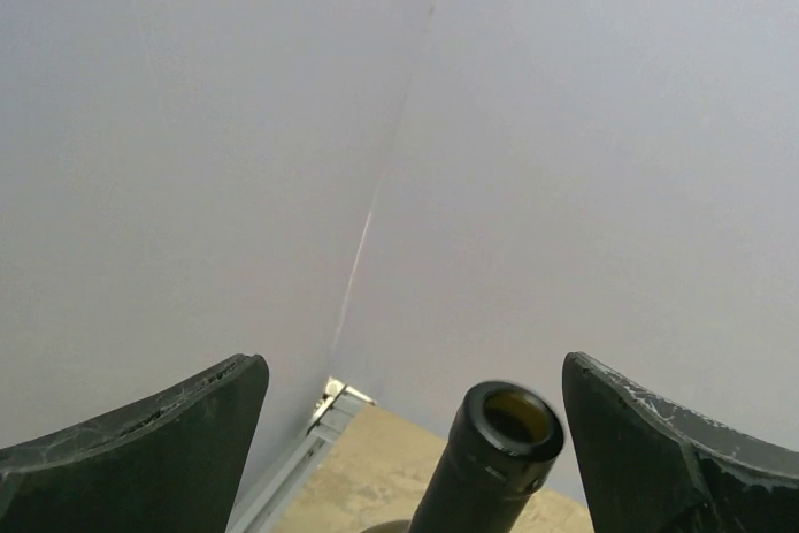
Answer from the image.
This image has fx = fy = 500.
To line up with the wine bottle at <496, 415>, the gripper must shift right.
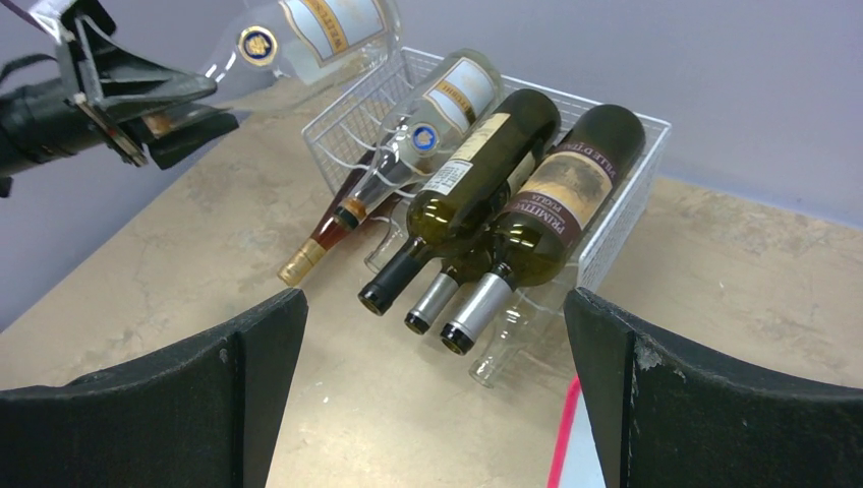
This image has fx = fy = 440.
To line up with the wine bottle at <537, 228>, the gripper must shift right.
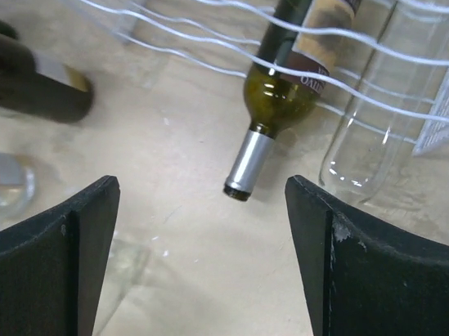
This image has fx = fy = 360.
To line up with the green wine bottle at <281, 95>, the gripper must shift right.
